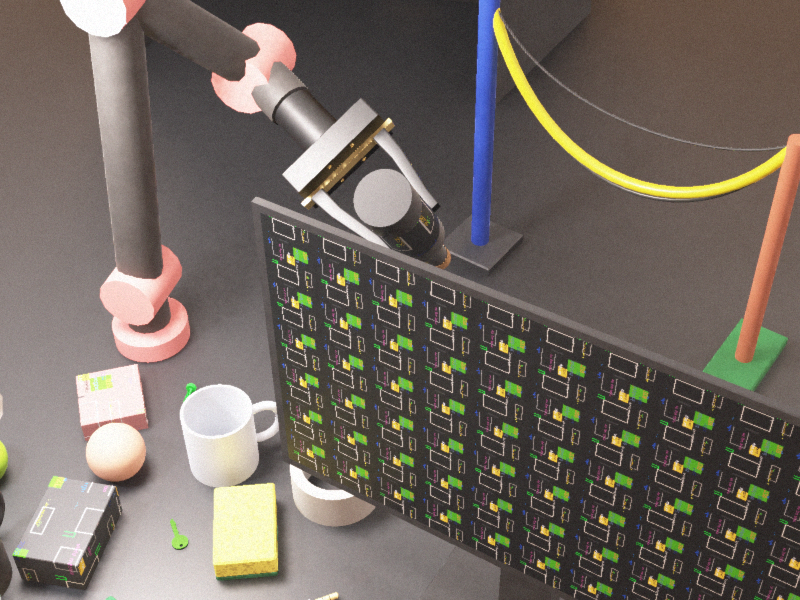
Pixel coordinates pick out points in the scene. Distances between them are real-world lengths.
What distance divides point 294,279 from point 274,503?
14.43 inches

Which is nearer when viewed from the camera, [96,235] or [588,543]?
[588,543]

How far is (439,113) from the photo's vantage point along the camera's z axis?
6.381 feet

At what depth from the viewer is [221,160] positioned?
6.109 feet

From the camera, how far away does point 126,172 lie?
1.36 m

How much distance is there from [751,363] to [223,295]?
688 millimetres

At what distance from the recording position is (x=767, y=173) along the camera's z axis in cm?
134.2

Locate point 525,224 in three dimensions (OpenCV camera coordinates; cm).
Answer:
(17.8, -10.7, 174.2)

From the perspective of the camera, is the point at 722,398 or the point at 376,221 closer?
the point at 722,398

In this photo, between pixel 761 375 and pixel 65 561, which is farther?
pixel 761 375

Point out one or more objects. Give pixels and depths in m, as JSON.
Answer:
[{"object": "mug", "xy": [218, 419], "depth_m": 1.441}, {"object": "box", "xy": [68, 533], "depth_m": 1.307}]

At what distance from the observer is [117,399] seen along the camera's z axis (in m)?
1.47

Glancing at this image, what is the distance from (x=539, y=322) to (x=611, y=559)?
0.26m

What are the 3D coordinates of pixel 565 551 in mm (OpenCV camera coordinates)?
(149, 227, 1108)

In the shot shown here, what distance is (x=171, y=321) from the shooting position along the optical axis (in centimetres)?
155.7

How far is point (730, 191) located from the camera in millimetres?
1387

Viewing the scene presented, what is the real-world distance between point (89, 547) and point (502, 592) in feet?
1.44

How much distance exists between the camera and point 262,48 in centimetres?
138.8
